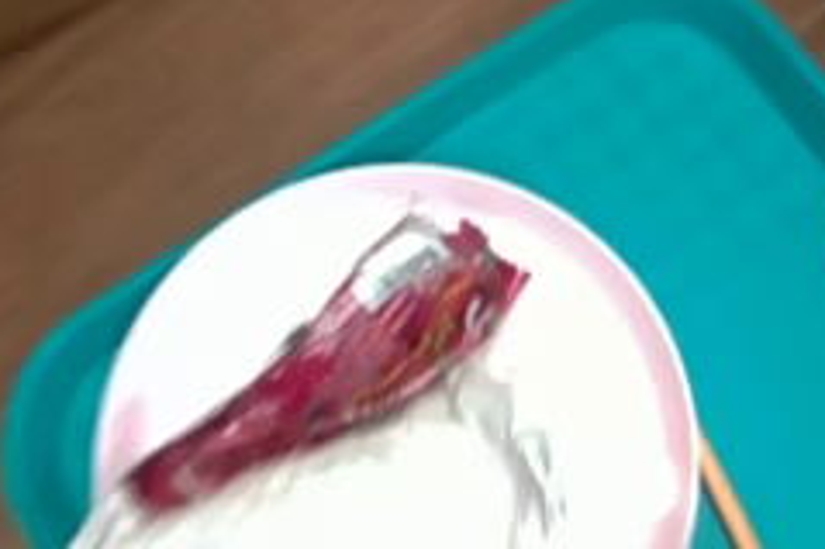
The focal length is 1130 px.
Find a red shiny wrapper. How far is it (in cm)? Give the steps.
Location: (412, 315)
Edges: (213, 492), (484, 241)
Span in the image = sqrt((484 - 213)**2 + (492 - 241)**2) = 369 px
Real span ~ 11.2 cm
Depth = focal length * real span / span in the image = 1130 * 11.2 / 369 = 34.3 cm
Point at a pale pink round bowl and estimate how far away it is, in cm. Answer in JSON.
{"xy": [174, 388], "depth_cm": 35.8}
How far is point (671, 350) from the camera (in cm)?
34.8
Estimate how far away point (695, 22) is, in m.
0.404
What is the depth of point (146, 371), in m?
0.356
